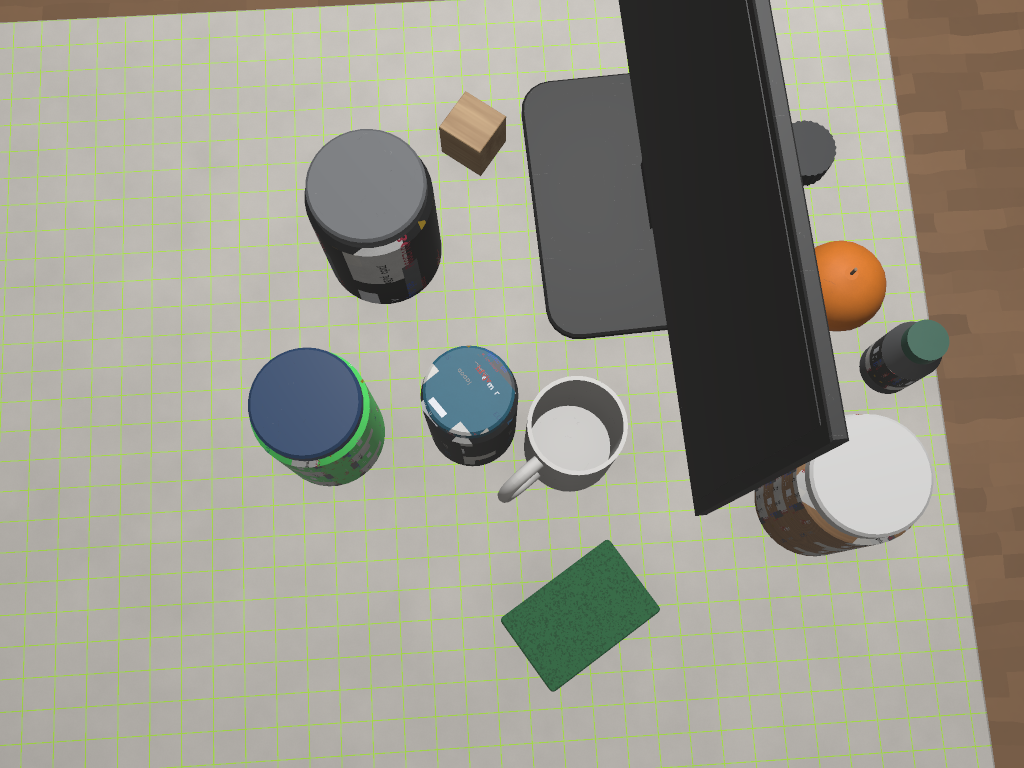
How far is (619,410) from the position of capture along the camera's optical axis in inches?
30.41

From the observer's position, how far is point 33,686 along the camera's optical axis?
818 mm

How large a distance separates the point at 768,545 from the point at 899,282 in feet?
0.79

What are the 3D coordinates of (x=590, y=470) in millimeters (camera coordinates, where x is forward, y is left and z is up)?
(758, -54, -59)

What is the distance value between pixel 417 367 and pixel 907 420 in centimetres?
38.6

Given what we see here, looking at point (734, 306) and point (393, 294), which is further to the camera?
point (393, 294)

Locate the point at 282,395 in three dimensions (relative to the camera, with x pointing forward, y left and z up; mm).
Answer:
(733, 152, -8)

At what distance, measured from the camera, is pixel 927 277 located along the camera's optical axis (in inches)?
67.05

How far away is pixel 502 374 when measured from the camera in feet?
2.41

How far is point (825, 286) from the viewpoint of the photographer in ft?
2.72

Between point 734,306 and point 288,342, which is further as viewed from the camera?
point 288,342

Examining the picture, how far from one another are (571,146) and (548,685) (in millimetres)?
424

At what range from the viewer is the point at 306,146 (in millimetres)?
910

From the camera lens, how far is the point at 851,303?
2.709 feet

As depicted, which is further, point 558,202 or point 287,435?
point 558,202

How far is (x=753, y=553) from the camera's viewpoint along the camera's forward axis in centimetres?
84.4
